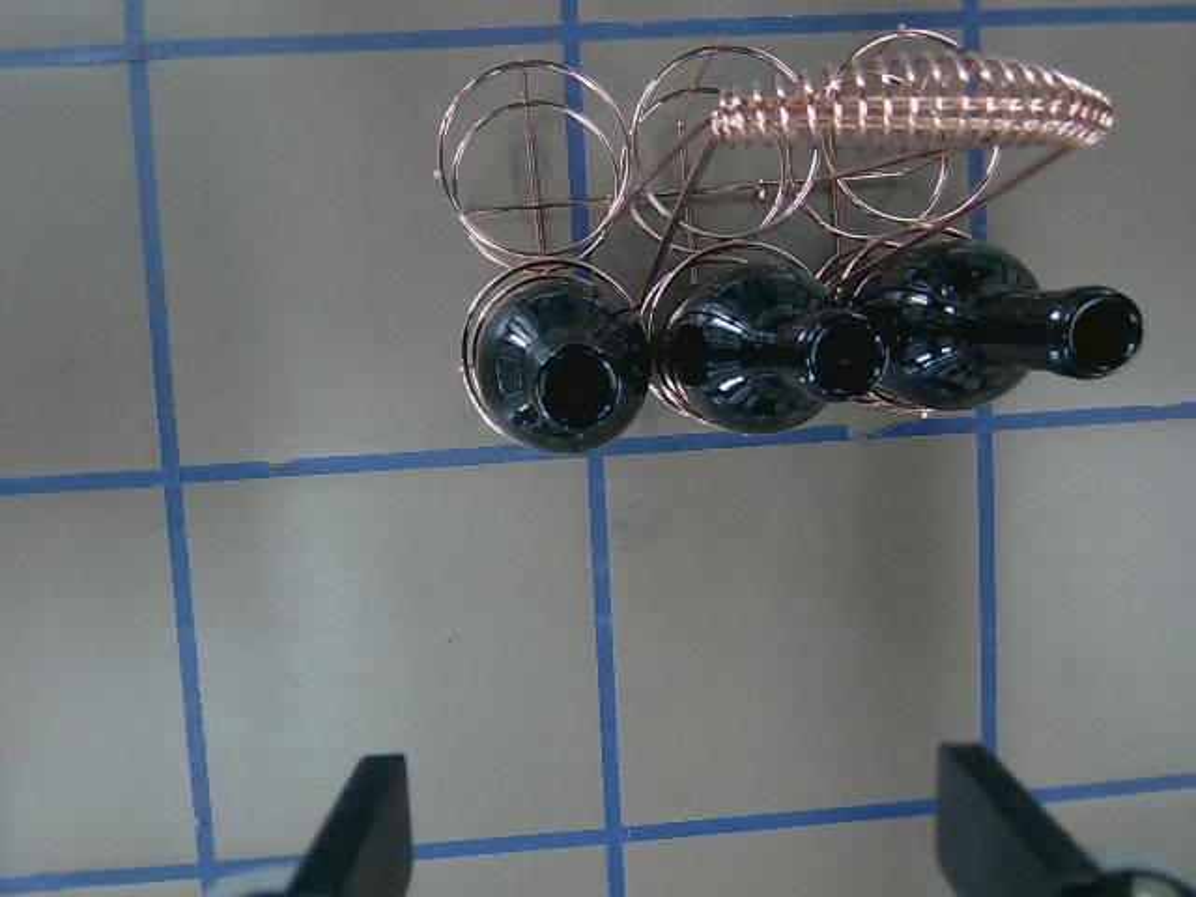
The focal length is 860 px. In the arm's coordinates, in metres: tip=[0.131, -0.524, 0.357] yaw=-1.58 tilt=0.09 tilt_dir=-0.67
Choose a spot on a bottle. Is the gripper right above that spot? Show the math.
Bottle: pixel (965, 318)
Spot straight below the gripper: (591, 534)
Gap right in the picture ≈ 0.136 m
Gap up in the picture ≈ 0.102 m
Picture right, in the arm's axes = (cos(yaw), sin(yaw)) = (cos(-1.58), sin(-1.58)) = (-0.009, -1.000)
Picture up, in the arm's axes = (-sin(yaw), cos(yaw)) = (1.000, -0.009)
Move = gap right × picture right + gap up × picture up = 0.136 × (-0.009, -1.000) + 0.102 × (1.000, -0.009) = (0.101, -0.137) m
Goal = tip + move = (0.131, -0.524) + (0.101, -0.137) = (0.232, -0.661) m
Distance to move = √(0.101² + (-0.137)²) = 0.170 m
Lined up (within 0.02 m)? 0.170 ≥ 0.02, so no
